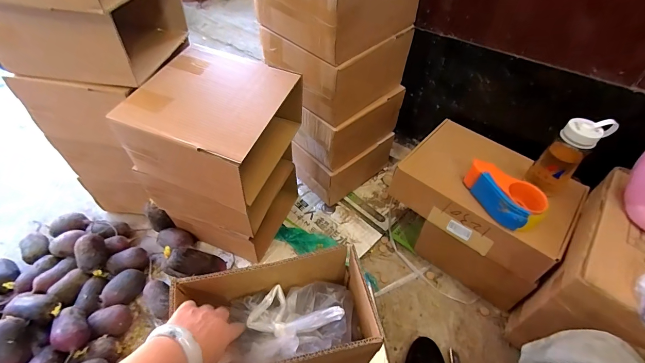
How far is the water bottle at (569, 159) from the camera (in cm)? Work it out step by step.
Opposite edges: (612, 118), (544, 192)
Real size ~ 20.4 cm
Apparent size = sqrt((612 - 544)**2 + (192 - 118)**2) = 100 px
Focal length ~ 320 px
Depth = focal length * real size / apparent size = 320 * 20.4 / 100 = 65.3 cm
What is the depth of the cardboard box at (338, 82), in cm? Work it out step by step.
Opposite edges: (260, 40), (412, 40)
Real size ~ 36.3 cm
Apparent size = 412 - 260 = 152 px
Depth = focal length * real size / apparent size = 320 * 36.3 / 152 = 76.4 cm
